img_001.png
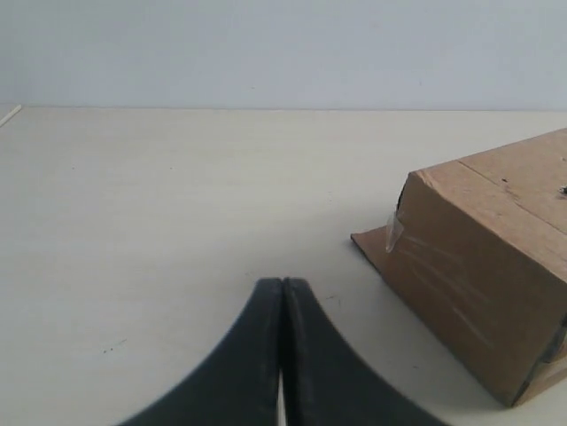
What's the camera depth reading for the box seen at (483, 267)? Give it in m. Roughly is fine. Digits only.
0.26
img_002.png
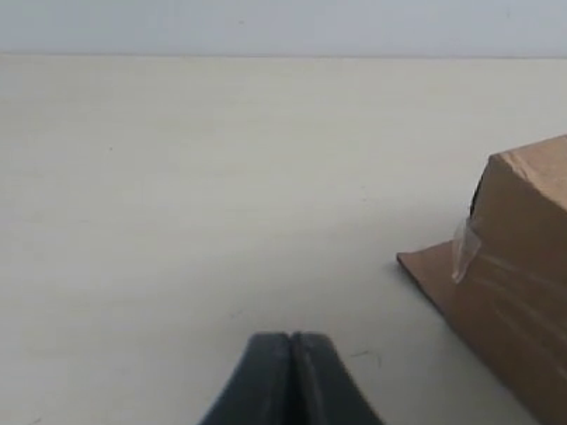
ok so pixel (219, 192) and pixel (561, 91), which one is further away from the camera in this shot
pixel (561, 91)
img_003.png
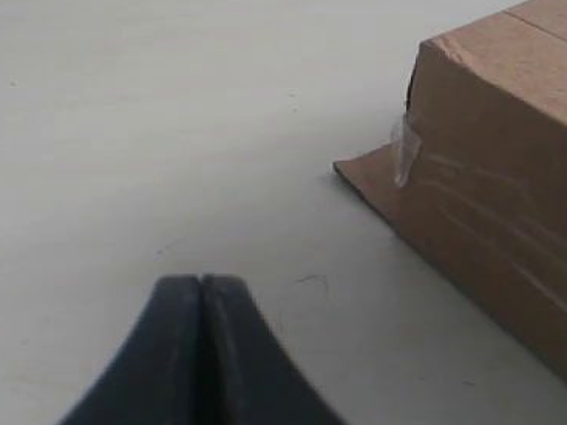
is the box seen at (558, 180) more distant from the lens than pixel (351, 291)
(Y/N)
N
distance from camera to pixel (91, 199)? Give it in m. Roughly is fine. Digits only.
0.39
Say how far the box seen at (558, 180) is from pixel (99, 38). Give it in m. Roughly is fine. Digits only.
0.36
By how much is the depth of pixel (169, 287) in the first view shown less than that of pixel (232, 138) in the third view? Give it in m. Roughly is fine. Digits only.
0.08
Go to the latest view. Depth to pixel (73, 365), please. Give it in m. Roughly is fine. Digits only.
0.31
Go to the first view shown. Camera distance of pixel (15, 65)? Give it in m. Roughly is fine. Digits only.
0.59
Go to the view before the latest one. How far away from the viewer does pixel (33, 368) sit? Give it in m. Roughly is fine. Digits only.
0.33
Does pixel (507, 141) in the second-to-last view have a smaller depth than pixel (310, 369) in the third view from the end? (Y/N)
N
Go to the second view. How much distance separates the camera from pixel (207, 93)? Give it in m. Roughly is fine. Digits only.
0.58
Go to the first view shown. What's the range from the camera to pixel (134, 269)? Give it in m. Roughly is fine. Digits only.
0.36
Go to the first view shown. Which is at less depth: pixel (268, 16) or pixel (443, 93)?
pixel (268, 16)
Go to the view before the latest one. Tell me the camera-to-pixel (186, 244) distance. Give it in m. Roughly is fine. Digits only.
0.41
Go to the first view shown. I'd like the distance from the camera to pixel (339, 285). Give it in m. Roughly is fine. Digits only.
0.35
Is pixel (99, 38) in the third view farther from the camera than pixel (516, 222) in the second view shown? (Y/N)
Y
